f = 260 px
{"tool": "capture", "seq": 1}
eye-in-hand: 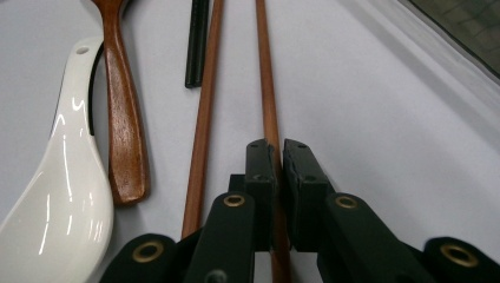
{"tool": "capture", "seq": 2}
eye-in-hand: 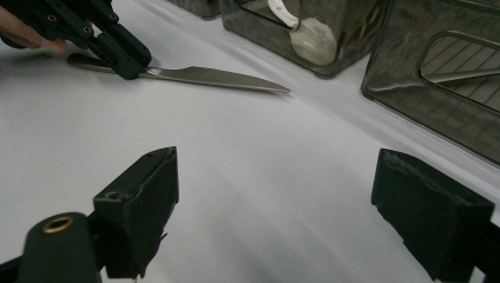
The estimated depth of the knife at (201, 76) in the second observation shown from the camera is 22.9 centimetres.
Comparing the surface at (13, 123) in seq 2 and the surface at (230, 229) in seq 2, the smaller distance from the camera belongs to the surface at (230, 229) in seq 2.
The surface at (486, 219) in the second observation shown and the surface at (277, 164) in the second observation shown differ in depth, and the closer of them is the surface at (486, 219) in the second observation shown.
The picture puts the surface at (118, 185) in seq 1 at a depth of 10.3 centimetres.
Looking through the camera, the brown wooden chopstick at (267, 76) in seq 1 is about 13.0 centimetres away.
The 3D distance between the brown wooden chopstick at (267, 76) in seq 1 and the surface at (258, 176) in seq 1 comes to 7.0 centimetres.
